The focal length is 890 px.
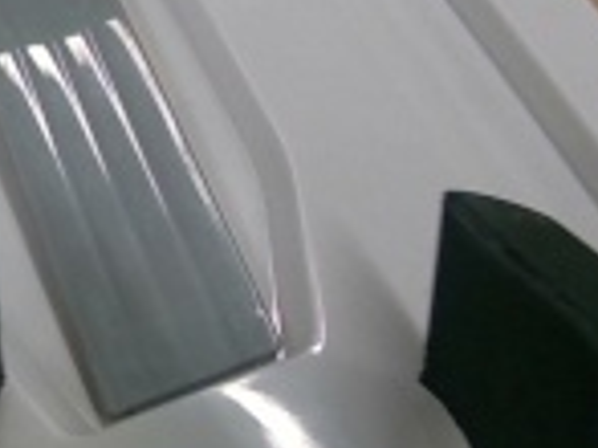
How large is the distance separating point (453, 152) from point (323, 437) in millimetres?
48

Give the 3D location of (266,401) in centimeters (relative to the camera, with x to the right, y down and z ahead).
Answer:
(-0.4, 1.9, 9.8)

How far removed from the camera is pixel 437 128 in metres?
0.129

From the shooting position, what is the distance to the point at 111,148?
12.0 centimetres

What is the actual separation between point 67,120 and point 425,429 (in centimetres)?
6.4

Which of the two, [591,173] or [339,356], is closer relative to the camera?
[339,356]

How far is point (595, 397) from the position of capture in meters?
0.072

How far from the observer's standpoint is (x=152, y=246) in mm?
109

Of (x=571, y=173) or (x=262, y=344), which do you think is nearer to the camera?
(x=262, y=344)

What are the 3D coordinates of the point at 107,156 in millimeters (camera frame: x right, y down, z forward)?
(-26, -9, 119)

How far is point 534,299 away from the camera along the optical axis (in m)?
0.079

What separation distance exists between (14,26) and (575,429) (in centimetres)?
10.3

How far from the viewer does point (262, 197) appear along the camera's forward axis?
0.115m

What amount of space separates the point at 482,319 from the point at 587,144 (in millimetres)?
50

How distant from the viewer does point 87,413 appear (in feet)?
0.312

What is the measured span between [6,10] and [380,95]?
6.2 centimetres

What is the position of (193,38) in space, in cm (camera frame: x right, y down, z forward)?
(-1.7, -2.9, 13.8)

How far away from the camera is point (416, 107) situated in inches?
5.17

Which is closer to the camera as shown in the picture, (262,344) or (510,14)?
(262,344)

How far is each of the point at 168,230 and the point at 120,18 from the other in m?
0.047

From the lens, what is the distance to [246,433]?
0.314 feet
